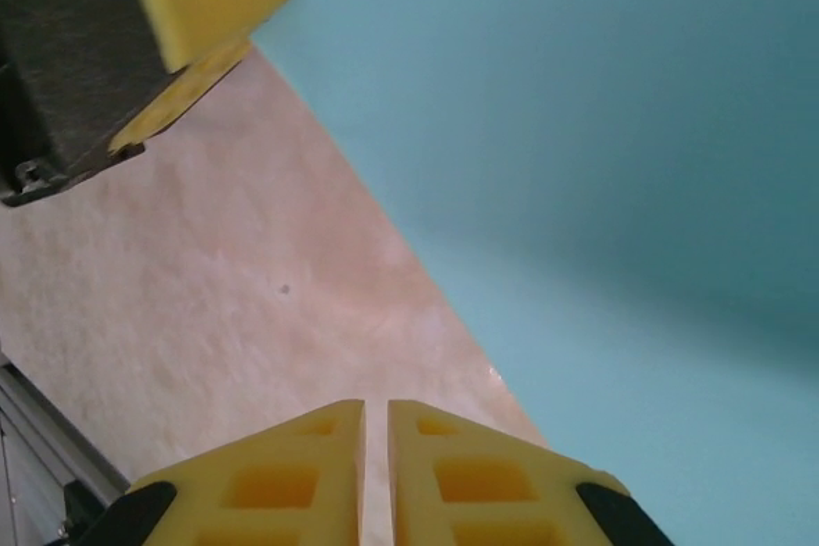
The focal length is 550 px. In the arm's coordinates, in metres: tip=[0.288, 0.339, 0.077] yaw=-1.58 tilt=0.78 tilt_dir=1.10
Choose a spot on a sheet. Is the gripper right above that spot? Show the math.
Sheet: at (597, 88)
Going straight down, the gripper lands at: (549, 326)
Error right in the image ≈ 0.012 m
Error up in the image ≈ 0.060 m
Image right, in the arm's axes = (cos(yaw), sin(yaw)) = (cos(-1.58), sin(-1.58)) = (-0.009, -1.000)
Image up, in the arm's axes = (-sin(yaw), cos(yaw)) = (1.000, -0.009)
Move = error right * image right + error up * image up = 0.012 * (-0.009, -1.000) + 0.060 * (1.000, -0.009) = (0.060, -0.013) m
Target = tip + move = (0.288, 0.339) + (0.060, -0.013) = (0.348, 0.326) m
Length of the move = sqrt(0.060^2 + (-0.013)^2) = 0.061 m
Lined up (within 0.02 m)? 0.061 >= 0.02, so no
